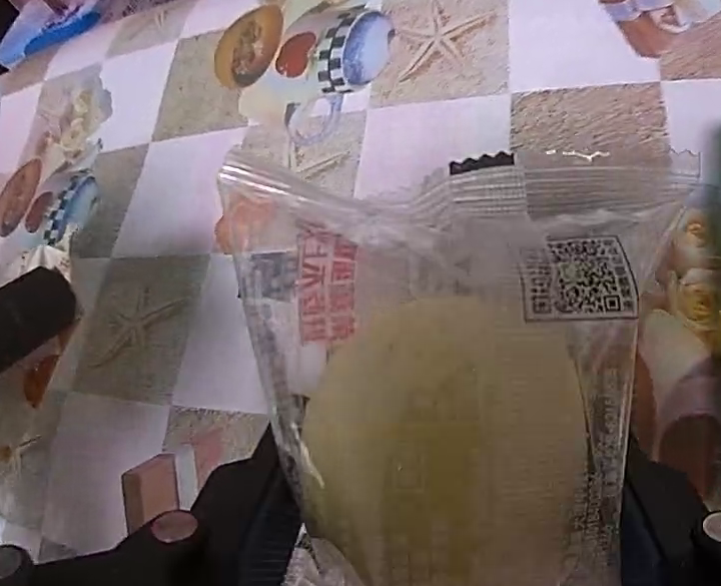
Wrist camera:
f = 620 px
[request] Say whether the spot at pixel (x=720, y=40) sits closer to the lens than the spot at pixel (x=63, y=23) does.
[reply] yes
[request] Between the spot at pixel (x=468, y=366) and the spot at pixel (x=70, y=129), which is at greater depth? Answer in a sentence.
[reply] The more distant is the spot at pixel (x=70, y=129).
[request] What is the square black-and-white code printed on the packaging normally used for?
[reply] It is normally scanned with a device such as a phone to open a link or retrieve information.
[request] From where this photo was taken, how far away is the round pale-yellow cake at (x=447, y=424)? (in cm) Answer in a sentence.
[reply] Its depth is about 8.1 cm.
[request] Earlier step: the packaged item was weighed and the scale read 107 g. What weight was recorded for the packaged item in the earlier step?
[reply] The recorded weight of the packaged item was 107 g.
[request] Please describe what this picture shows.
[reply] A round, pale-yellow item in a clear printed plastic wrapper is seen close to a black gripper, above a checked surface decorated with starfish and cups.
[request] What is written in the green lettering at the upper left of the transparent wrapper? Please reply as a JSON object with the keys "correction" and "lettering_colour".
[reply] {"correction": "The lettering at the upper left of the wrapper is red, not green, and it is not clearly legible.", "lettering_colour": "red"}
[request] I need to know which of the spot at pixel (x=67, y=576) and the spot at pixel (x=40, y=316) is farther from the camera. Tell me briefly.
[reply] Probably the spot at pixel (x=40, y=316).
